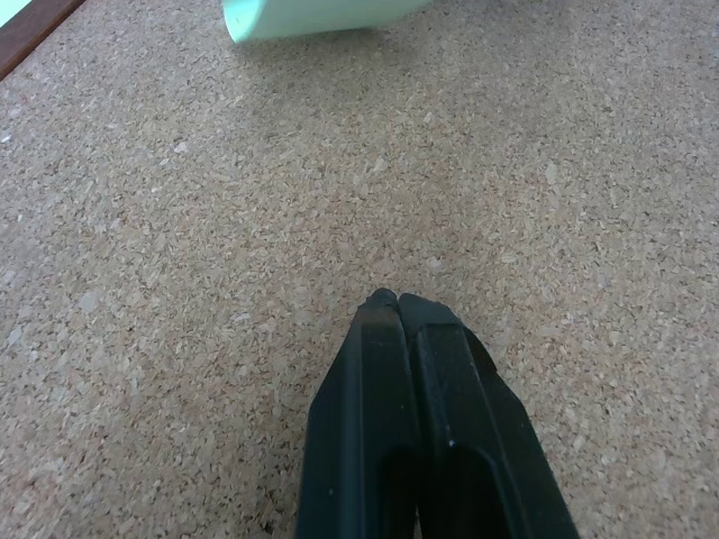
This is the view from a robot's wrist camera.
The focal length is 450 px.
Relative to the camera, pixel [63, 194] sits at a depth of 12.7 centimeters.
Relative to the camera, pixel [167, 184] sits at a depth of 12.7 centimeters.
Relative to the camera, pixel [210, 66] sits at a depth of 15.3 centimeters.
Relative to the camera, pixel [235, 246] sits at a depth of 11.6 centimeters.
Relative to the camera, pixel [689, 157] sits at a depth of 12.8 centimeters.
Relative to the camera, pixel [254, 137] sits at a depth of 13.6 centimeters.
